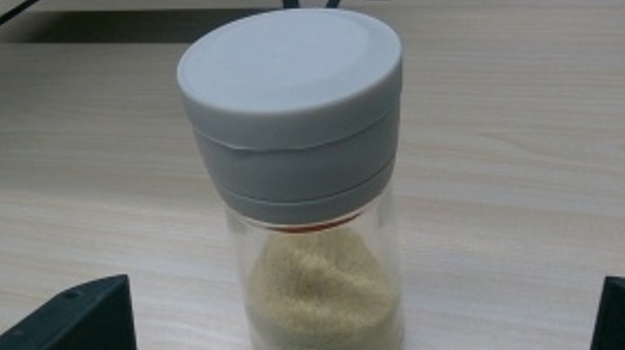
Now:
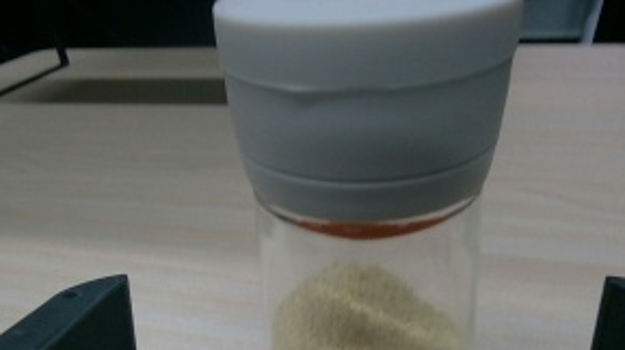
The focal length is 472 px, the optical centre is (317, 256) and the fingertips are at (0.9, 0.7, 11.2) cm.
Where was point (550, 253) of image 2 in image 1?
[495, 198]
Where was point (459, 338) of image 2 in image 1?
[389, 286]
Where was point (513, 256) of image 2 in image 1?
[462, 200]
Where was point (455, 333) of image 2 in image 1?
[386, 283]
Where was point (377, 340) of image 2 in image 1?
[326, 290]
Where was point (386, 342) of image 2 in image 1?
[332, 292]
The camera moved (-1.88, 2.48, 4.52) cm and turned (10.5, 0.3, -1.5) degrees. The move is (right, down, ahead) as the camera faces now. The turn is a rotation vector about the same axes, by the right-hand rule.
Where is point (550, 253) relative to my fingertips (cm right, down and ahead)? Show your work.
Same point in image 1: (495, 198)
Lens distortion: small
Corrected for the turn = (495, 198) rotated by (-10.5, -0.3, 1.5) degrees = (492, 289)
Parallax in x = 492 - 550 = -58 px
Pixels from centre = 492 - 317 = 175 px
Depth = (focal length · move right - pixels from centre · move ahead) / parallax = (472 · (-1.88) - 175 · 4.52) / (-58) = (-887.36 - 791) / (-58) = -1678.36 / (-58) = 28.9 cm
Right of the camera = (x - centre x) · depth / focal length = (550 - 317) · 28.9 / 472 = 14.3 cm
Down from the camera = (y - centre y) · depth / focal length = (253 - 256) · 28.9 / 472 = -0.2 cm
From the fingertips = (right, down, depth) - fingertips = (14.3, -0.2, 28.9) - (0.9, 0.7, 11.2) = (13.4, -0.9, 17.7) cm
Would closing now pinch that exact spot? no
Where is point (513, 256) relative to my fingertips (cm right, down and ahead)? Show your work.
Same point in image 1: (462, 200)
Lens distortion: small
Corrected for the turn = (462, 200) rotated by (-10.5, -0.3, 1.5) degrees = (459, 291)
Parallax in x = 459 - 513 = -54 px
Pixels from centre = 459 - 317 = 142 px
Depth = (focal length · move right - pixels from centre · move ahead) / parallax = (472 · (-1.88) - 142 · 4.52) / (-54) = (-887.36 - 641.84) / (-54) = -1529.2 / (-54) = 28.3 cm
Right of the camera = (x - centre x) · depth / focal length = (513 - 317) · 28.3 / 472 = 11.8 cm
Down from the camera = (y - centre y) · depth / focal length = (256 - 256) · 28.3 / 472 = 0.0 cm
From the fingertips = (right, down, depth) - fingertips = (11.8, 0.0, 28.3) - (0.9, 0.7, 11.2) = (10.9, -0.7, 17.1) cm
Would closing now pinch that exact spot? no
